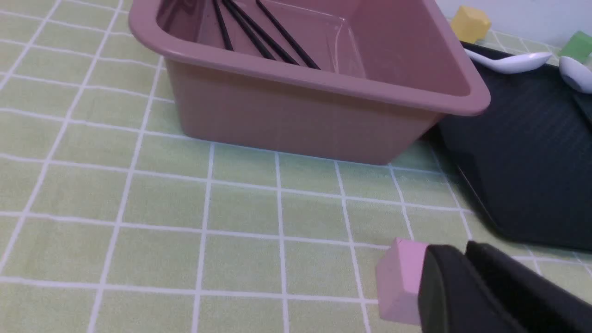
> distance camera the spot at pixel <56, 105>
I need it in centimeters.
28.6 cm
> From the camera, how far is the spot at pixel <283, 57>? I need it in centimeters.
39.5 cm
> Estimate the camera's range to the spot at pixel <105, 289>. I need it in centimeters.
21.1 cm
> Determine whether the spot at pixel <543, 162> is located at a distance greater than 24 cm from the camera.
Yes
